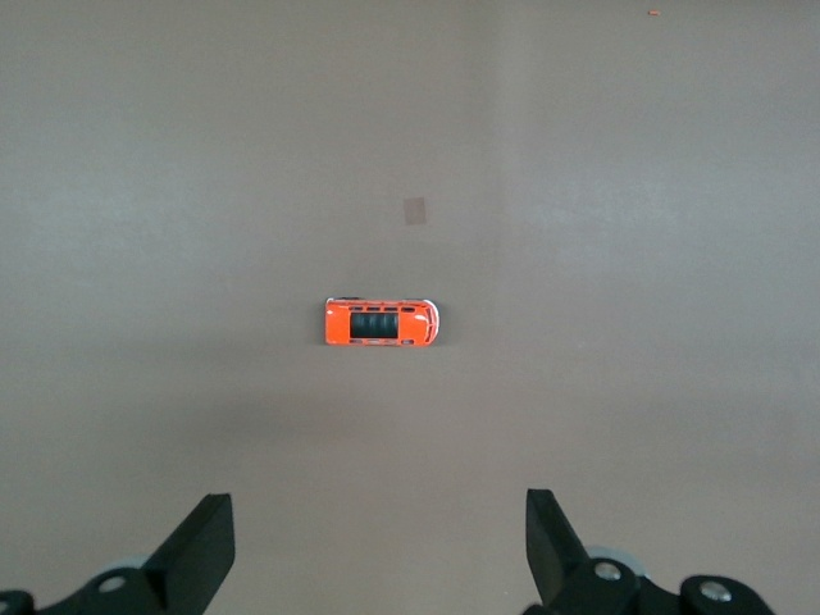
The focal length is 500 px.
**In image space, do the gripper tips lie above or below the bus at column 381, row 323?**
The gripper tips appear below the bus at column 381, row 323 in the photo.

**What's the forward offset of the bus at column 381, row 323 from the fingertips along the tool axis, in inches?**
14.1 inches forward.

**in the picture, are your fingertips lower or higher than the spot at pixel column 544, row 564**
In the picture, the fingertips appear higher than the spot at pixel column 544, row 564.

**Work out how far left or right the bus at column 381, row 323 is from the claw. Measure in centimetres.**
Looks like 2.5 centimetres left.

